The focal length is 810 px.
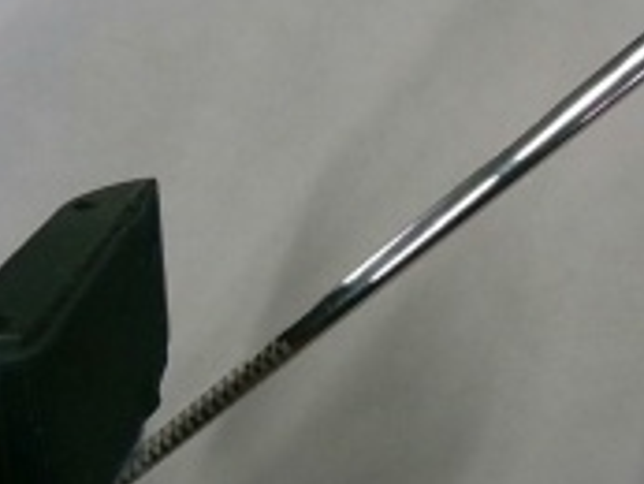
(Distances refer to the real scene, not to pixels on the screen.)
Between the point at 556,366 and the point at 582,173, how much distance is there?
0.037m

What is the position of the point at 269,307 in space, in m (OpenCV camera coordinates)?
(-0.009, 0.011, 0.143)

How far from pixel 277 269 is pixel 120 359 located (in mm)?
63

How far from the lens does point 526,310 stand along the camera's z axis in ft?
0.466

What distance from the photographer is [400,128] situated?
0.153m

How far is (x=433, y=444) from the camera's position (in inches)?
5.35

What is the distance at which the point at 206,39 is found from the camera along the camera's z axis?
159 millimetres

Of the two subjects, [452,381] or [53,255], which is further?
[452,381]

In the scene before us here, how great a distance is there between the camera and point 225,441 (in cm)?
13.7

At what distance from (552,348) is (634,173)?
3.8 cm

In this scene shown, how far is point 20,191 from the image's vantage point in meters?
0.150

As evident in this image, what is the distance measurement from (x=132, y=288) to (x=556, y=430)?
0.269ft

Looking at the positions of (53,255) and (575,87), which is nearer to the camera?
(53,255)

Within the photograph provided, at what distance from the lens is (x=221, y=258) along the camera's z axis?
0.477 ft

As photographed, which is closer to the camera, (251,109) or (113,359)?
(113,359)

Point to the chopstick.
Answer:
[582, 106]

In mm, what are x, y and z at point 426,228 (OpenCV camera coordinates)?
(19, -3, 145)

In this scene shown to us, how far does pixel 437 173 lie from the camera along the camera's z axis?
0.491ft
